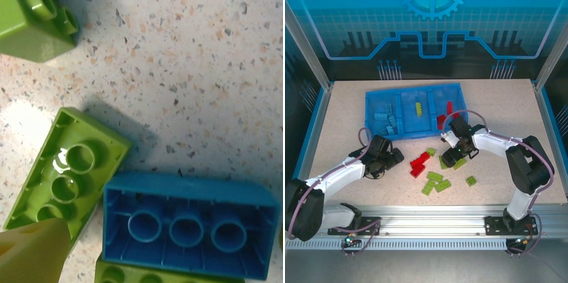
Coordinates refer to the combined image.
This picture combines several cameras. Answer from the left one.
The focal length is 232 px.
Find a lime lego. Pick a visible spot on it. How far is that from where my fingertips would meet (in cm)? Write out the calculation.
Where the fingertips would meet: pixel (174, 229), depth ≈ 9.3 cm
Lime lego: pixel (69, 177), depth ≈ 9.6 cm
Forward = object depth - fingertip depth = 9.6 - 9.3 = 0.3 cm
Right of the fingertips ≈ -4.3 cm
Down from the fingertips ≈ -2.0 cm
Straight-line distance = √(forward² + right² + down²) = √(0.3² + (-4.3)² + (-2.0)²) = 4.8 cm
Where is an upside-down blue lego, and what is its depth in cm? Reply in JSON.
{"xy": [187, 224], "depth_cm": 9.5}
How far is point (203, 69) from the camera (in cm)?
9.7
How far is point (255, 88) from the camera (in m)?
0.097
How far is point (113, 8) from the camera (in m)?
0.096
